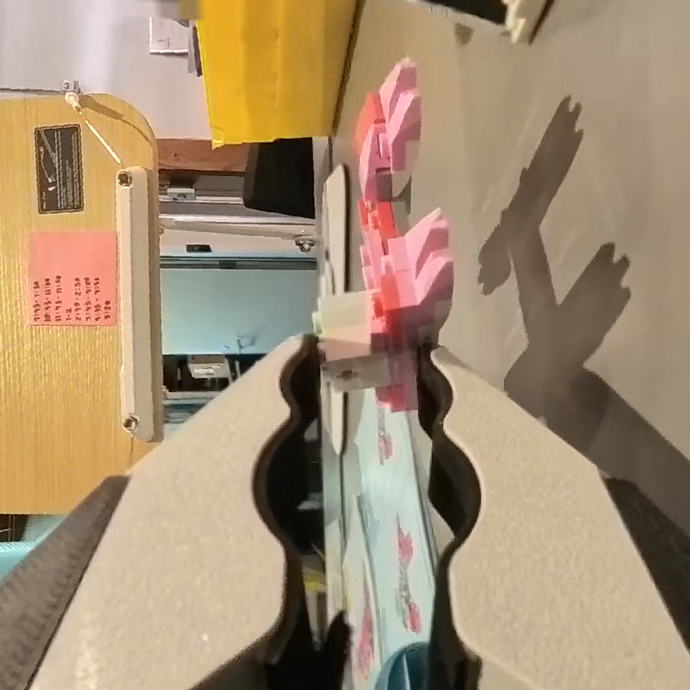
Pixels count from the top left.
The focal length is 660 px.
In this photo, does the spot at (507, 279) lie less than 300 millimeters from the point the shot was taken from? yes
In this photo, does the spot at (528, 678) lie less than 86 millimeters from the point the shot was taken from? yes
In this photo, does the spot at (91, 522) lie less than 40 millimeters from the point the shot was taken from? no
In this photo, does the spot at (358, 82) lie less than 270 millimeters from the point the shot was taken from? no
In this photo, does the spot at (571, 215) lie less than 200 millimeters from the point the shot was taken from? yes
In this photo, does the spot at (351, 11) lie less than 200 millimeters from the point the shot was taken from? no
